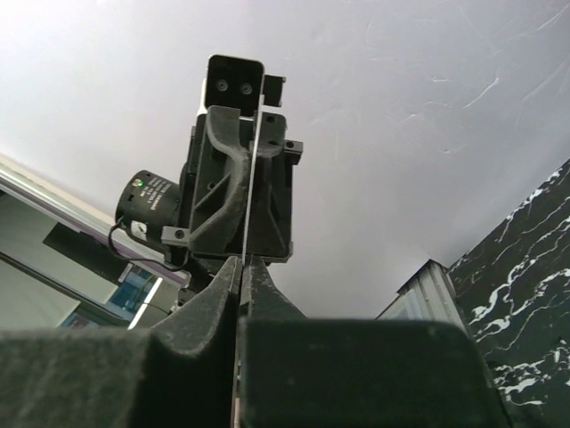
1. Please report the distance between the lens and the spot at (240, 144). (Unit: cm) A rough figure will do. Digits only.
23
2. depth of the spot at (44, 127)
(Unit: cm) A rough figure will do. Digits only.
67
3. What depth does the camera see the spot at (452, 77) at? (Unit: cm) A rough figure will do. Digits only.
58
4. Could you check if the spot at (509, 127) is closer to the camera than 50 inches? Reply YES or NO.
YES
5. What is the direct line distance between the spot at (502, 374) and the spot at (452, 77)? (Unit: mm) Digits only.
408
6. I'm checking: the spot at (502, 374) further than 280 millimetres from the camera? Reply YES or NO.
YES
